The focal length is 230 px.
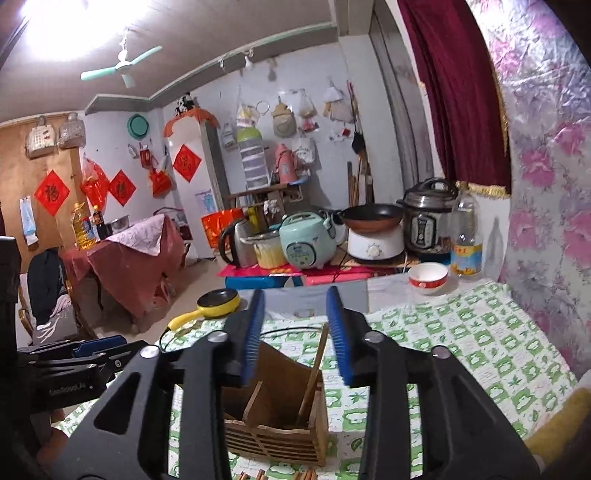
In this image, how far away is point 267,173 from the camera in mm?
2125

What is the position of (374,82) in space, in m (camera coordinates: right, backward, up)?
(0.743, -1.697, 1.450)

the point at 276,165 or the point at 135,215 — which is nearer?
the point at 276,165

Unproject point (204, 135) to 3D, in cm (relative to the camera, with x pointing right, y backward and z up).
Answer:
(-99.2, -216.3, 109.2)

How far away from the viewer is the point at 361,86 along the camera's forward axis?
5.723ft

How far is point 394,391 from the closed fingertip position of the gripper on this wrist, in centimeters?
8.6

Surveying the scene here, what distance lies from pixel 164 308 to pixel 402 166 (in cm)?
253.2

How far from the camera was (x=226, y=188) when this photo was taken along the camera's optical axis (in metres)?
2.547

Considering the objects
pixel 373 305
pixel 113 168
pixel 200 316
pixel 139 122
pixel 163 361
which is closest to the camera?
pixel 163 361

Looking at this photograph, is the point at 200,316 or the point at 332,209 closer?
the point at 200,316

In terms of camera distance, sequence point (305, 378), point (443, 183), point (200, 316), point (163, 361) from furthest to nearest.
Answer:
1. point (443, 183)
2. point (200, 316)
3. point (305, 378)
4. point (163, 361)

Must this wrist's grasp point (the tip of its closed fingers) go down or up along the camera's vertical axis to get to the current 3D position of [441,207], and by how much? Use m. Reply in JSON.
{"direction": "up", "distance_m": 0.136}

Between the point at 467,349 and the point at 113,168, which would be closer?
the point at 467,349

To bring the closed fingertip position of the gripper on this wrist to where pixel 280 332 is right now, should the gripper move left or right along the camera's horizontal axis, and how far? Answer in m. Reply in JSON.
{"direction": "left", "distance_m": 0.039}

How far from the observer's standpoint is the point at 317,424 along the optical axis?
160mm

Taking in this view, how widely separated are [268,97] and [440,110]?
1968 millimetres

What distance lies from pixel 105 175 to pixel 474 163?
10.080 feet

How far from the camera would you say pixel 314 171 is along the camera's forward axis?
91.65 inches

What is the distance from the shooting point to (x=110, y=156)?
186.5 centimetres

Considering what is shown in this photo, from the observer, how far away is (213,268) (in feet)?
7.886

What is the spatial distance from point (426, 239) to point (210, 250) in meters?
2.406

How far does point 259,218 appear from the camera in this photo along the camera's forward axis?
2.136 metres

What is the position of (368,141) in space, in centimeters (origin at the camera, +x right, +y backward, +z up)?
(68.6, -192.9, 89.0)

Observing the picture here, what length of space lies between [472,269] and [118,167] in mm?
3153

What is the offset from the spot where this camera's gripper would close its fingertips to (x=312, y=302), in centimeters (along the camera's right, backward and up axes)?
(5.1, -54.5, -16.5)

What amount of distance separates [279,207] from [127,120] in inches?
92.60

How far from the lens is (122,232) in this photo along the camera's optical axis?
1310 millimetres
